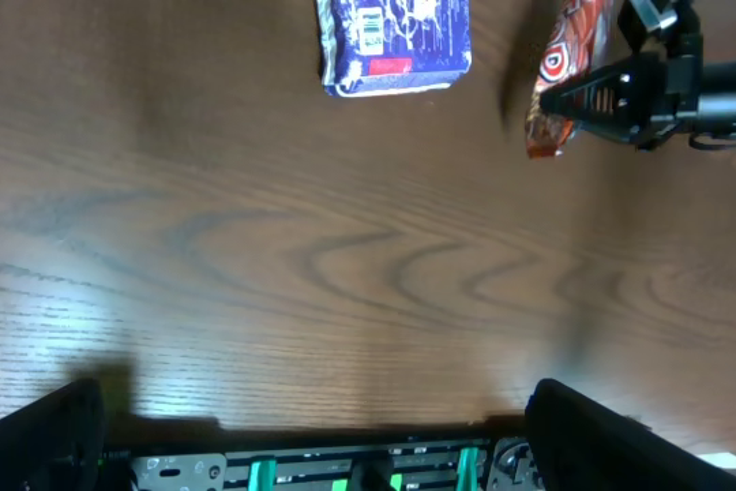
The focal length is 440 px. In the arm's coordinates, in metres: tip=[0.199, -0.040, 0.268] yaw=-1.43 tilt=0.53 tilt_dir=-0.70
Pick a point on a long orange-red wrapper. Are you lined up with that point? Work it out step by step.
Long orange-red wrapper: pixel (578, 40)
Where the gripper would land: (170, 251)
Gap right in the image ≈ 0.343 m
Gap up in the image ≈ 0.188 m
Image right, in the arm's axes = (cos(yaw), sin(yaw)) = (cos(-1.43), sin(-1.43)) = (0.140, -0.990)
Image up, in the arm's axes = (-sin(yaw), cos(yaw)) = (0.990, 0.140)
Move = gap right * image right + gap up * image up = 0.343 * (0.140, -0.990) + 0.188 * (0.990, 0.140) = (0.234, -0.313) m
Target = tip + move = (0.199, -0.040) + (0.234, -0.313) = (0.433, -0.353) m
Length of the move = sqrt(0.234^2 + (-0.313)^2) = 0.391 m
Lined up (within 0.02 m)? 0.391 >= 0.02, so no
